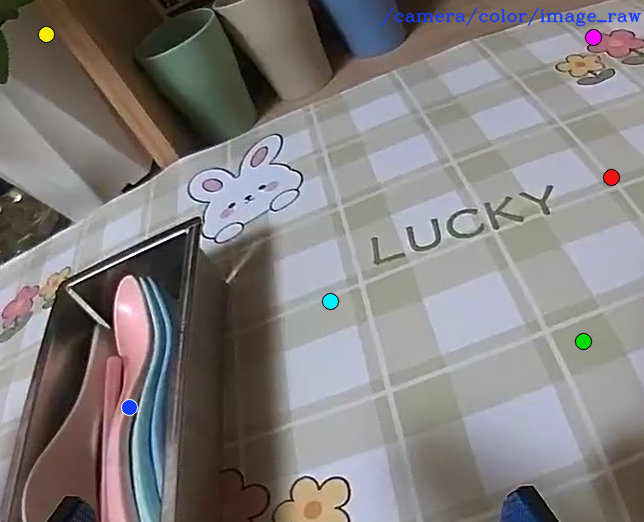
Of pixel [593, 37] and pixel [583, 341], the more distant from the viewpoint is pixel [593, 37].
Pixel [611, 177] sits 9.9 inches from the camera.
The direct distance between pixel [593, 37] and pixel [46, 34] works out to 15.4 inches.
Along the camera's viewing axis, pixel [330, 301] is 10.5 inches out.
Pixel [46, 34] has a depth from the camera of 14.9 inches.
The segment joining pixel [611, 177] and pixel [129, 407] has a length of 9.8 inches.
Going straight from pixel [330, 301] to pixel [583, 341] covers 4.6 inches.
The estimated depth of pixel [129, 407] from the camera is 9.3 inches.
